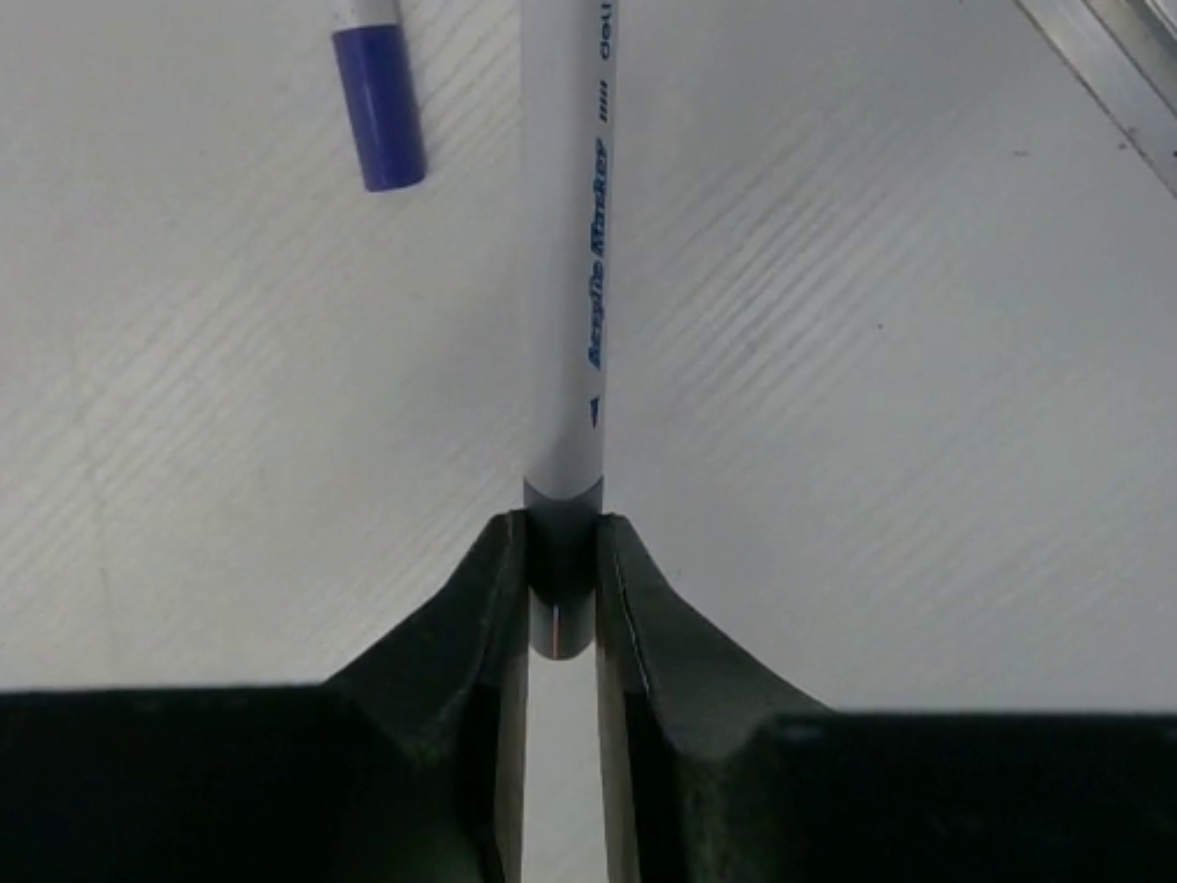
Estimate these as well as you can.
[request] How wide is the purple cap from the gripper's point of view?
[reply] About 1.4 cm.
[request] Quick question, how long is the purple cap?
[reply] About 3.2 cm.
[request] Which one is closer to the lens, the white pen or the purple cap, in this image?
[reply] The white pen.
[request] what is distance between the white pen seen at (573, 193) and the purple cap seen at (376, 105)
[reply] About 7.8 cm.
